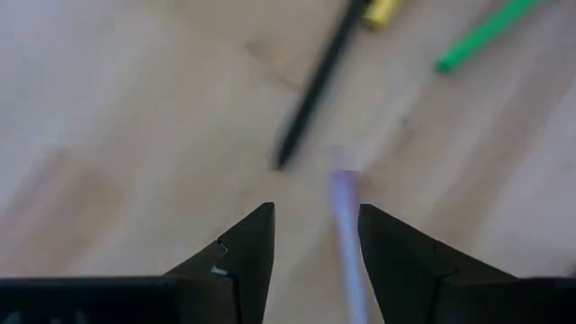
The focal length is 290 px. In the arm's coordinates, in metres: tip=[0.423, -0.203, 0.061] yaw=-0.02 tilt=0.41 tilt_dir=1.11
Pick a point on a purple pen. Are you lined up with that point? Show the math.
Purple pen: at (345, 225)
Spot straight below the gripper: (294, 203)
Error right in the picture ~ 0.027 m
Error up in the picture ~ -0.012 m
Picture right, in the arm's axes = (cos(yaw), sin(yaw)) = (cos(-0.02), sin(-0.02)) = (1.000, -0.020)
Picture up, in the arm's axes = (-sin(yaw), cos(yaw)) = (0.020, 1.000)
Move = error right * picture right + error up * picture up = 0.027 * (1.000, -0.020) + (-0.012) * (0.020, 1.000) = (0.027, -0.013) m
Target = tip + move = (0.423, -0.203) + (0.027, -0.013) = (0.450, -0.216) m
Length of the move = sqrt(0.027**2 + (-0.013)**2) = 0.030 m
Lined up (within 0.02 m)? 0.030 >= 0.02, so no
